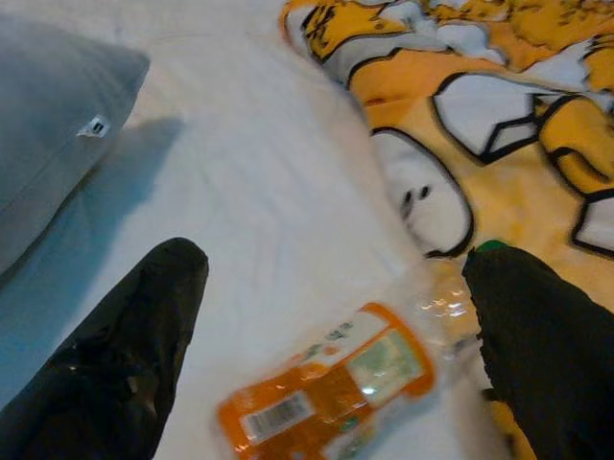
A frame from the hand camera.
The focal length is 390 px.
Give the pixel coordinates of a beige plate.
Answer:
This image doesn't seem to have a beige plate in it.
In this picture, how far from the camera is point (456, 315)? In millimeters, please. No need to be exact.
Answer:
208 millimetres
Which sits in front relative to the camera, point (506, 154) or the orange bottle at (332, 398)?
Answer:
The orange bottle at (332, 398)
how far away is point (394, 211) from the camera in this shot
In millimeters, please. No need to be exact.
Answer:
296 millimetres
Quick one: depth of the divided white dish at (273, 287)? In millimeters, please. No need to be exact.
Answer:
I don't see the divided white dish anywhere in the frame.
